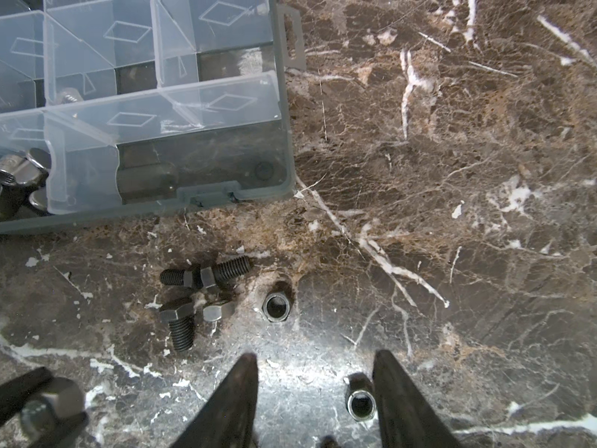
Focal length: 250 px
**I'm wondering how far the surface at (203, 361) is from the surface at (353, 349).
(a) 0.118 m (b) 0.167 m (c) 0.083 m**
a

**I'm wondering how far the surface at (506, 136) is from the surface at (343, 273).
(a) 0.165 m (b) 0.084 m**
a

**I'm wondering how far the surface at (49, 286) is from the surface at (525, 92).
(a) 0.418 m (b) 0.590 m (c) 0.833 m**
a

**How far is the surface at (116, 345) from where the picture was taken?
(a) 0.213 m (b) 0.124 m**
a

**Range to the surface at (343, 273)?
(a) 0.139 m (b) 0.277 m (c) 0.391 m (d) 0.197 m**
d

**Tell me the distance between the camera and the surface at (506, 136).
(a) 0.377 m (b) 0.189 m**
b

